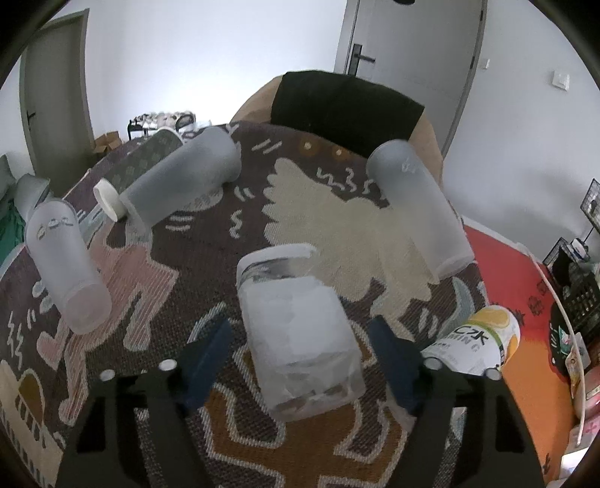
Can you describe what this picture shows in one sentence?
A gripper reaches over a table with a patterned cloth, where several frosted containers and a printed can-like container are lying, with a chair and doors in the background.
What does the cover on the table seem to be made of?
Woven fabric
Tell me the distance from the viewpoint to the black-backed chair at pixel (345, 109). (Unit: mm)
400
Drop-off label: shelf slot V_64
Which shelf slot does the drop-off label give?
V_64
The yellow-labelled cup at pixel (476, 345) vs the point at (354, 134), which is nearer the lens?
yellow-labelled cup at pixel (476, 345)
Let me know the depth of the point at pixel (300, 334). (Unit: mm)
116
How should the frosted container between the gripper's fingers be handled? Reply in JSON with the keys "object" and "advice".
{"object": "frosted container between the fingers", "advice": "Close the fingers gently on its sides and avoid squeezing hard, since it may bend or slip."}
